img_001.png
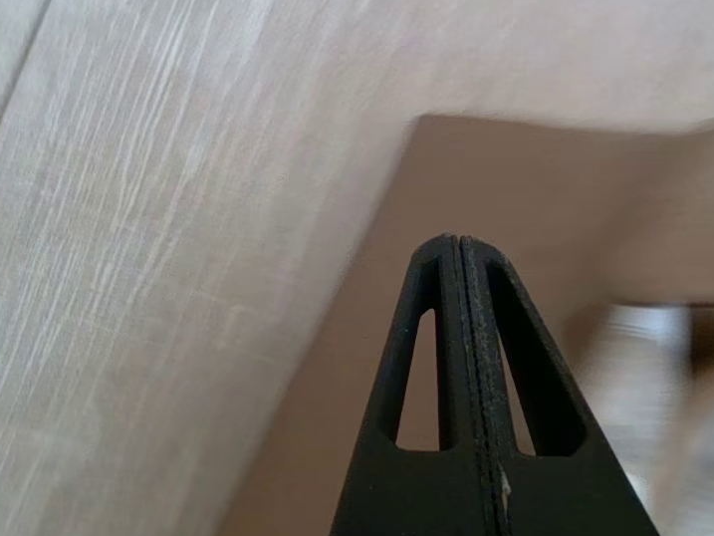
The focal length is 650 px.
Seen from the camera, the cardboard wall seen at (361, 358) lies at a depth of 22.3 cm.
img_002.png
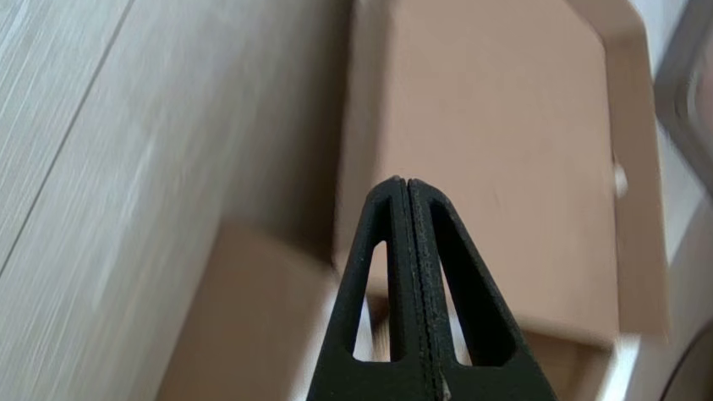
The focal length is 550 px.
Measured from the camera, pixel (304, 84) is 31.7 cm away.
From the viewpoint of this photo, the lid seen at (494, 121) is 34.4 cm away.
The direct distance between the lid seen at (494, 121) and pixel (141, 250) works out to 21.8 cm.
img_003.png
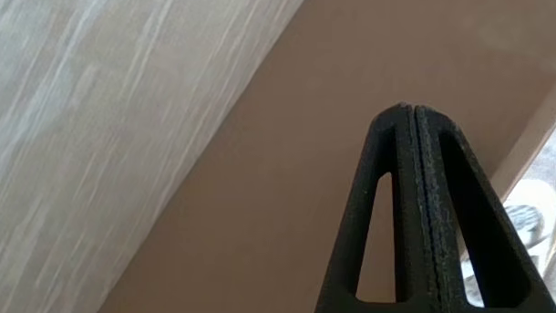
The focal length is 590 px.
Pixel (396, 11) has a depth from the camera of 17.5 cm.
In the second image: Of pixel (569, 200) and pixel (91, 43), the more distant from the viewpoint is pixel (569, 200).
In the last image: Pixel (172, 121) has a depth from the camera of 21.0 cm.
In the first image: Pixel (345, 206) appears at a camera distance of 21.9 cm.
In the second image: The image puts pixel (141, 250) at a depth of 27.3 cm.
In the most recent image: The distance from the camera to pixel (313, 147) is 17.9 cm.
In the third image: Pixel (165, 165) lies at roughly 21.5 cm from the camera.
